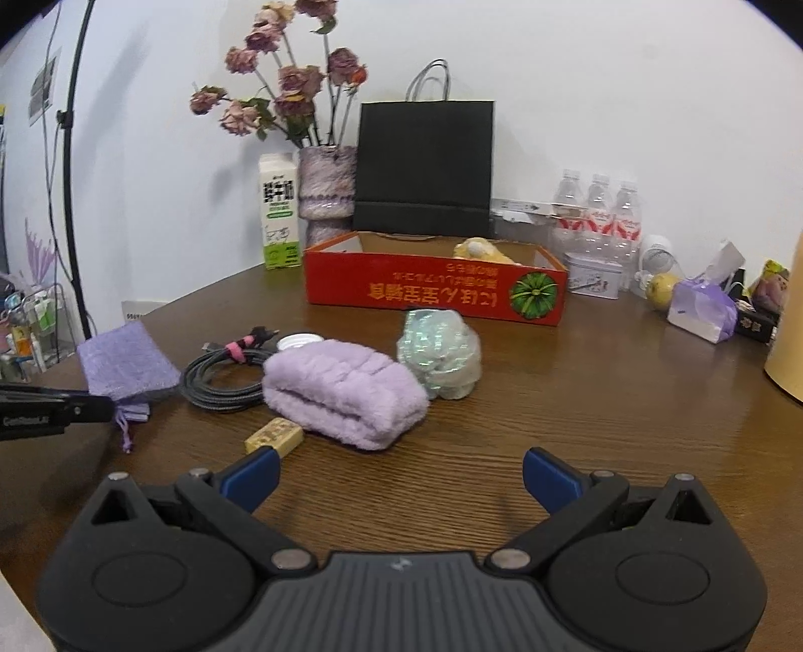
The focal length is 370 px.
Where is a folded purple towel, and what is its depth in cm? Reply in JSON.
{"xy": [341, 389], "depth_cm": 21.1}
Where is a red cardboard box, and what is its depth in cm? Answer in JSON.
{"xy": [432, 290], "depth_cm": 44.8}
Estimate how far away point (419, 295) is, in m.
0.454
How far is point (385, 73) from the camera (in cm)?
63.0
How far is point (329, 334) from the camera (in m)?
0.398
